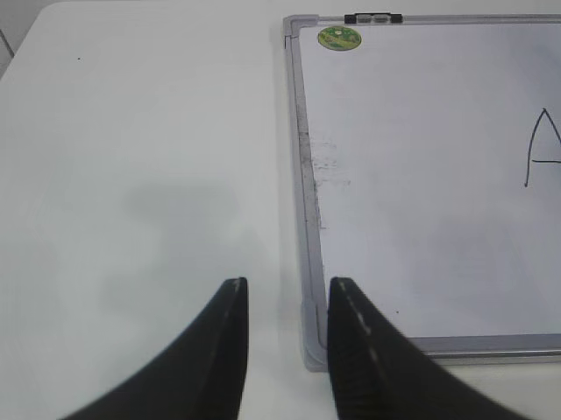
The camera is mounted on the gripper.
Q1. The point at (x=460, y=123) is further than the point at (x=335, y=304) by how much? [millimetres]
A1. ~350 millimetres

Q2. Distance from the point at (x=316, y=284) to the board at (x=429, y=192)? [millimetres]
A2. ~143 millimetres

Q3. Depth-wise, the point at (x=316, y=284) or the board at (x=429, y=192): which comes first?
A3. the point at (x=316, y=284)

Q4. how far away is the point at (x=290, y=262) from the camera in this shot
[millimetres]
A4. ~356 millimetres

Q5. I want to know how far the point at (x=283, y=177) is from the camera. [millimetres]
A5. ~413 millimetres

Q6. In this picture, how far from the camera is the point at (x=361, y=256)? [millimetres]
A6. ~356 millimetres

